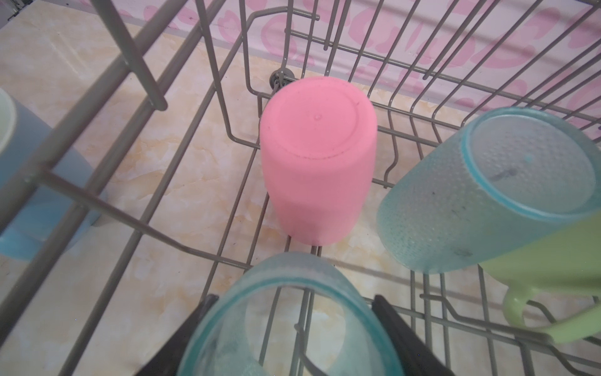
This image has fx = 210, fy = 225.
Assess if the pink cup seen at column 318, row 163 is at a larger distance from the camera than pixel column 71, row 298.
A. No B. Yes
A. No
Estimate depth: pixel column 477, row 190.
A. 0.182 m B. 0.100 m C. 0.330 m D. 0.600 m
B. 0.100 m
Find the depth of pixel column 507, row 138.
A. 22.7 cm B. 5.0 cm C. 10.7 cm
C. 10.7 cm
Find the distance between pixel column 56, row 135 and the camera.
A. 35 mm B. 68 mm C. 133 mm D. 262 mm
B. 68 mm
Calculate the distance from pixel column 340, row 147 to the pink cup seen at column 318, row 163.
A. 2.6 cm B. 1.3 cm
B. 1.3 cm
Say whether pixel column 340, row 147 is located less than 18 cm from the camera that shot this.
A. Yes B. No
A. Yes
